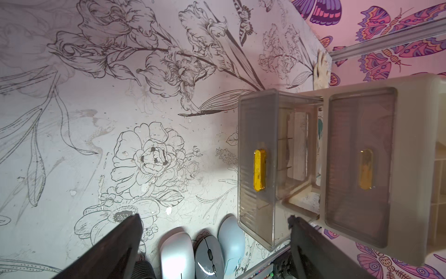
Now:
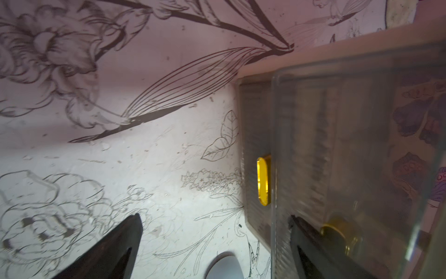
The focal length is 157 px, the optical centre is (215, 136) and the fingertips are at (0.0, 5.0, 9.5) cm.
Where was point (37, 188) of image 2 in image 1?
[161, 133]
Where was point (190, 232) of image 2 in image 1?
[215, 188]
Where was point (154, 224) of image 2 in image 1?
[199, 174]
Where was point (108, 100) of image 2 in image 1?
[195, 99]
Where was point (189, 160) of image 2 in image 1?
[220, 140]
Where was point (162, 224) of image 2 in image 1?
[203, 176]
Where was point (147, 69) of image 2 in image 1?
[211, 90]
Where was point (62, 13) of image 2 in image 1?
[189, 62]
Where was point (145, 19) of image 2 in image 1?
[214, 70]
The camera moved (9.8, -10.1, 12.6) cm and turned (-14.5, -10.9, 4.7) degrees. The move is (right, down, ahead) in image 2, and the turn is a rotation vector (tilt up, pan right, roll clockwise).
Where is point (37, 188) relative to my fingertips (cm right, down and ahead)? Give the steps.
Same point in image 1: (161, 133)
Lens distortion: small
Corrected for the turn = (161, 133) rotated by (14.5, 10.9, -4.7) degrees = (190, 96)
Disparity in x = 190 - 37 = 153 px
Pixels from centre = 190 - 215 = -25 px
Depth = (focal length × move right - pixels from centre × move ahead) / disparity = (157 × 9.8 - (-25) × 12.6) / 153 = (1538.6 - (-315)) / 153 = 1853.6 / 153 = 12.1 cm
Right of the camera ≈ -13.8 cm
Down from the camera ≈ 3.8 cm
Offset = (right, down, depth) - fingertips = (-13.8, 3.8, 12.1) - (0.0, 5.0, 9.5) = (-13.8, -1.2, 2.6) cm
Between the fingers? no
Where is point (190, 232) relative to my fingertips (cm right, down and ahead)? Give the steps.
Same point in image 1: (215, 188)
Lens distortion: small
Corrected for the turn = (215, 188) rotated by (14.5, 10.9, -4.7) degrees = (247, 146)
Disparity in y = 146 - 232 = -86 px
Pixels from centre = 146 - 136 = 10 px
Depth = (focal length × move down - pixels from centre × move ahead) / disparity = (157 × (-10.1) - 10 × 12.6) / (-86) = (-1585.7 - 126) / (-86) = -1711.7 / (-86) = 19.9 cm
Right of the camera ≈ -3.2 cm
Down from the camera ≈ 11.3 cm
Offset = (right, down, depth) - fingertips = (-3.2, 11.3, 19.9) - (0.0, 5.0, 9.5) = (-3.2, 6.3, 10.4) cm
Between the fingers? no
